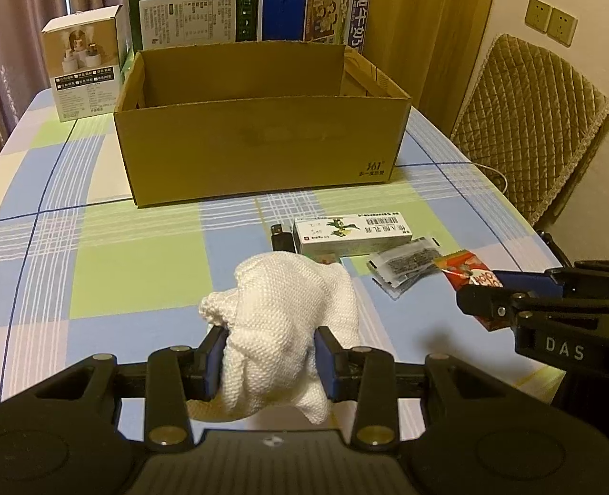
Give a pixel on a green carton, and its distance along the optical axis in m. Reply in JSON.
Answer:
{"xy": [191, 16], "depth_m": 0.446}

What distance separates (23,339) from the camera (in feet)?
0.841

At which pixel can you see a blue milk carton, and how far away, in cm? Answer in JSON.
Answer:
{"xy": [312, 9], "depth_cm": 52.8}

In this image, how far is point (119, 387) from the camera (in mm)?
86

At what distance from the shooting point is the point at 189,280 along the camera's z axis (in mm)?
338

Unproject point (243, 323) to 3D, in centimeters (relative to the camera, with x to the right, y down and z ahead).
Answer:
(-2.3, 2.8, 12.9)

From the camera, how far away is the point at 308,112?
365 mm

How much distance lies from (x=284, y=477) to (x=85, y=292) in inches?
13.22

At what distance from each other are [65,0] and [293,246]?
1.477 m

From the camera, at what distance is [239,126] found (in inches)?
13.98

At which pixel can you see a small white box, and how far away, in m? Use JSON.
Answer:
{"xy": [84, 66], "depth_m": 0.457}

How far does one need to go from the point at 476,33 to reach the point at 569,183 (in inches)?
21.41

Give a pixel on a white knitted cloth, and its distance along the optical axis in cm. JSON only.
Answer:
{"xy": [286, 320], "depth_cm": 13.3}

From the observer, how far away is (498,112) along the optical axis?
875mm

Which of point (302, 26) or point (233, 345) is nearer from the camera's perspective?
point (233, 345)

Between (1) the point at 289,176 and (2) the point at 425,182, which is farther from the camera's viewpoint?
(2) the point at 425,182

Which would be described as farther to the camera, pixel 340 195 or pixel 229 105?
pixel 340 195

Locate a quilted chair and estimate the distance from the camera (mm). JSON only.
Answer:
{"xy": [534, 120], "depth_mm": 771}

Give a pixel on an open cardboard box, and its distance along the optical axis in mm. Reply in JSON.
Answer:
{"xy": [258, 135], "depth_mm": 370}

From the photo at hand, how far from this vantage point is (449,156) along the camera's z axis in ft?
1.849

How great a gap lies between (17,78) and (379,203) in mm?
1657

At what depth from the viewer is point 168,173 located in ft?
1.228

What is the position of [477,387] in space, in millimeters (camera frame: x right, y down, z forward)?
(46, 37, 81)
